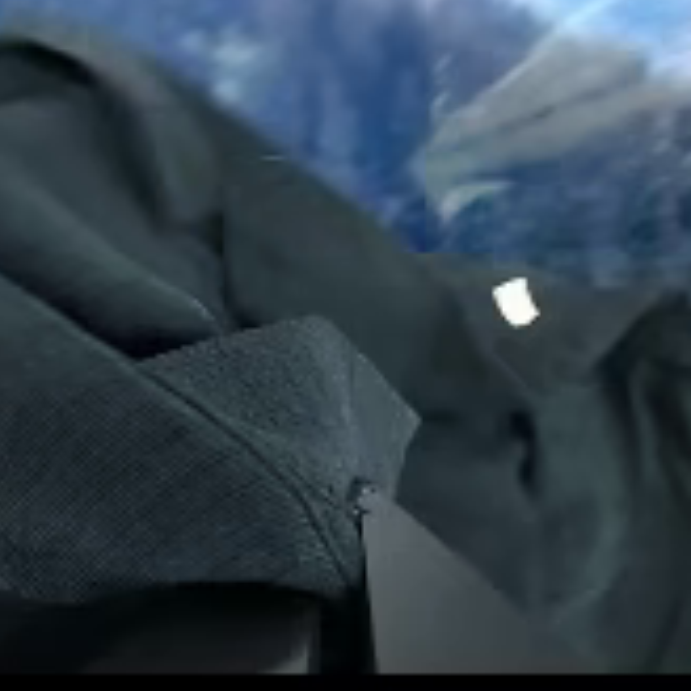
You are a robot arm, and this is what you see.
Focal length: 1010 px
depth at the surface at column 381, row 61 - 46.9cm
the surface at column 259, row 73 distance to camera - 42.1cm
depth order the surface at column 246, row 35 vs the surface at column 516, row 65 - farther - the surface at column 516, row 65
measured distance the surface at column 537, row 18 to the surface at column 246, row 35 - 20.1cm
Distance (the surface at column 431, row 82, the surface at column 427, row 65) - 0.8cm
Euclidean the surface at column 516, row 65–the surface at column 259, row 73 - 17.3cm
